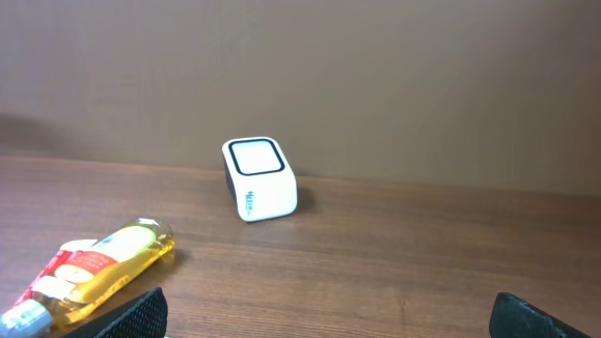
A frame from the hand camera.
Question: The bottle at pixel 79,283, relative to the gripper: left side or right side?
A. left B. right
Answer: A.

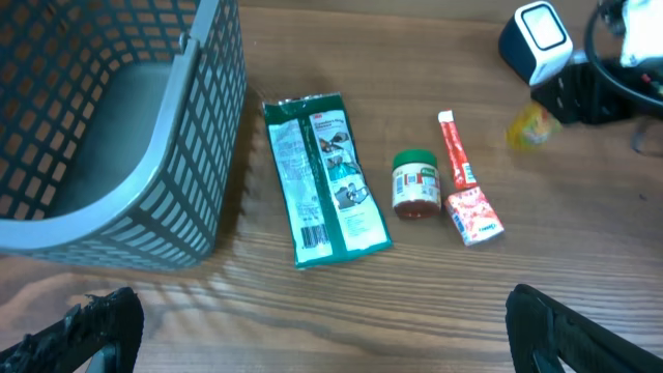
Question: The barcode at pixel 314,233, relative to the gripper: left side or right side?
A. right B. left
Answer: B.

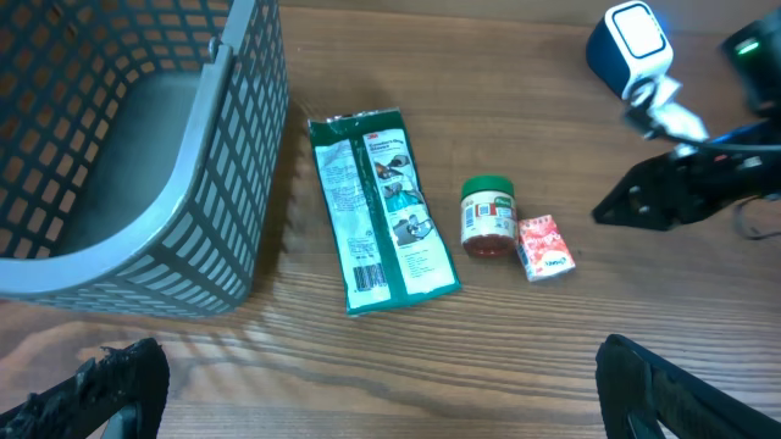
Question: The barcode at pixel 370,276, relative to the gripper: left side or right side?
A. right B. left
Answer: B.

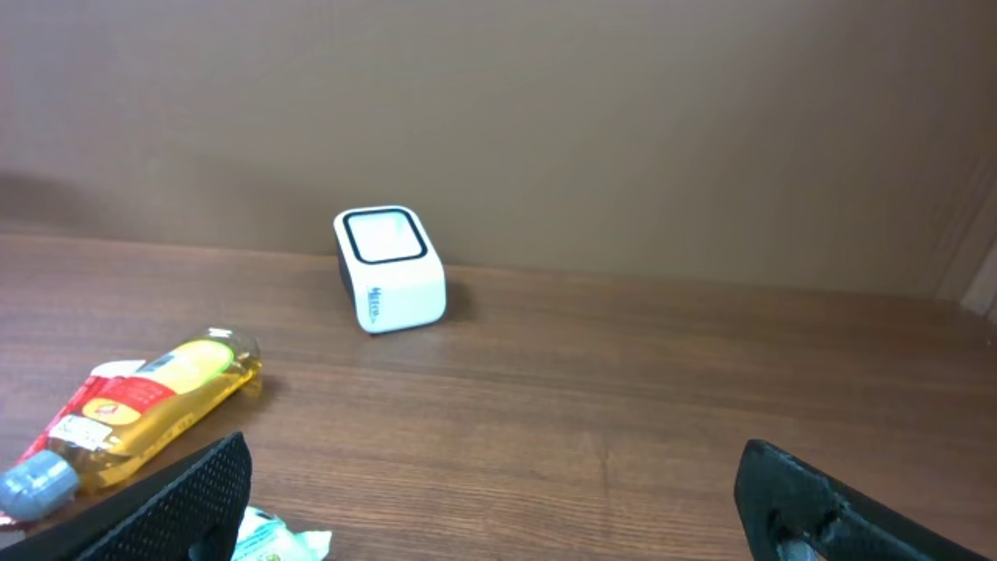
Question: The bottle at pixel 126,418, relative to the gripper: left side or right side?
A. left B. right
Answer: A.

